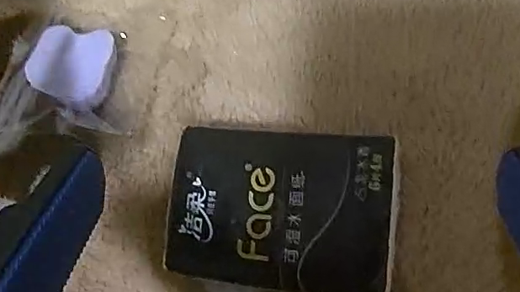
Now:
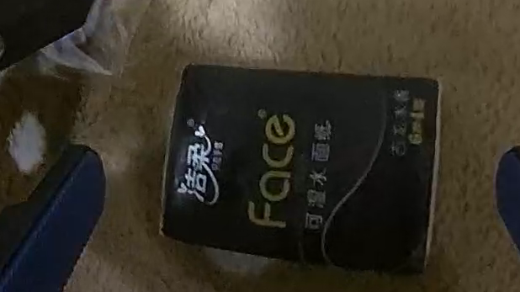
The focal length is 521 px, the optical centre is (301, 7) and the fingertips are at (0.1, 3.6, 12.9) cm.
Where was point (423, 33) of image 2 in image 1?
[386, 97]
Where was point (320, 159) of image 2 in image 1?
[295, 204]
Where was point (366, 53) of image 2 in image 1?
[337, 115]
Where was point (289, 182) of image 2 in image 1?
[271, 223]
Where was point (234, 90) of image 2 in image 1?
[225, 147]
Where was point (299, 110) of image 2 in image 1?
[278, 164]
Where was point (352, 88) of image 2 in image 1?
[322, 145]
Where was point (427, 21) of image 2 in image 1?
[389, 86]
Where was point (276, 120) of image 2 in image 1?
[259, 172]
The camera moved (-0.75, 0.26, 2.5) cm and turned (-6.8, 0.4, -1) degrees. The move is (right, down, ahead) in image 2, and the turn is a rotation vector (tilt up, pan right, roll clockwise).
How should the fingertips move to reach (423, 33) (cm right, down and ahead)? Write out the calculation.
In image 1: (386, 97)
Lens distortion: small
Without the rotation = (386, 97) rotated by (6.8, -0.4, 1) degrees = (380, 36)
Disparity in x = 380 − 423 = -43 px
Pixels from centre = 380 − 301 = 79 px
Depth = (focal length × move right − pixels from centre × move ahead) / disparity = (521 × (-0.75) − 79 × 2.5) / (-43) = (-390.75 − 197.5) / (-43) = -588.25 / (-43) = 13.7 cm
Right of the camera = (x − centre x) × depth / focal length = (423 − 301) × 13.7 / 521 = 3.2 cm
Down from the camera = (y − centre y) × depth / focal length = (33 − 7) × 13.7 / 521 = 0.7 cm
From the fingertips = (right, down, depth) − fingertips = (3.2, 0.7, 13.7) − (0.1, 3.6, 12.9) = (3.1, -2.9, 0.8) cm
Is that point where the fingertips would close? no
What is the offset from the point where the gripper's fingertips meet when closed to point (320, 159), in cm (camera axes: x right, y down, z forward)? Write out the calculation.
In image 1: (295, 204)
Lens distortion: small
Without the rotation = (295, 204) rotated by (6.8, -0.4, 1) degrees = (289, 136)
Disparity in x = 289 − 320 = -31 px
Pixels from centre = 289 − 301 = -12 px
Depth = (focal length × move right − pixels from centre × move ahead) / disparity = (521 × (-0.75) − (-12) × 2.5) / (-31) = (-390.75 − (-30)) / (-31) = -360.75 / (-31) = 11.6 cm
Right of the camera = (x − centre x) × depth / focal length = (320 − 301) × 11.6 / 521 = 0.4 cm
Down from the camera = (y − centre y) × depth / focal length = (159 − 7) × 11.6 / 521 = 3.4 cm
From the fingertips = (right, down, depth) − fingertips = (0.4, 3.4, 11.6) − (0.1, 3.6, 12.9) = (0.3, -0.2, -1.3) cm
Is that point where the fingertips would close? yes
